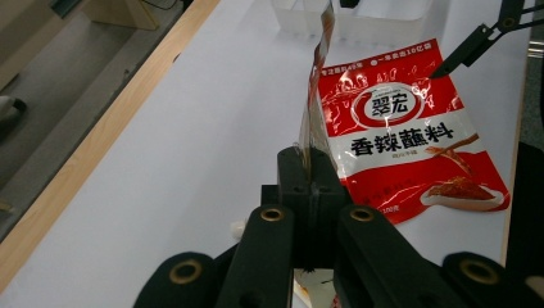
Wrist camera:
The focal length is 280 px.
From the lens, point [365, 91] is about 36.1 cm away.
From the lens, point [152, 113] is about 43.5 cm away.
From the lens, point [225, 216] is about 33.1 cm away.
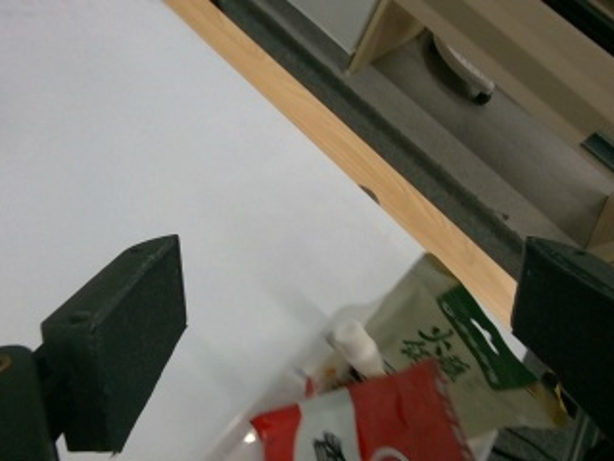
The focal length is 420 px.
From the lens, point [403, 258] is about 47.3 cm away.
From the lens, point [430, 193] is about 143.9 cm away.
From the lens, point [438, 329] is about 30.9 cm away.
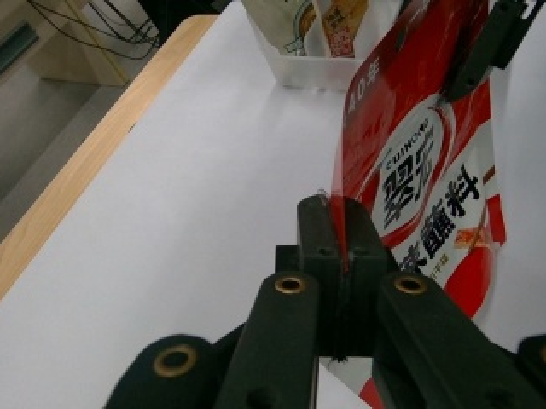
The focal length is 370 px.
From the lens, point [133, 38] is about 168.4 cm away.
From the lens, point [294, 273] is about 7.6 cm away.
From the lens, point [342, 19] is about 35.5 cm away.
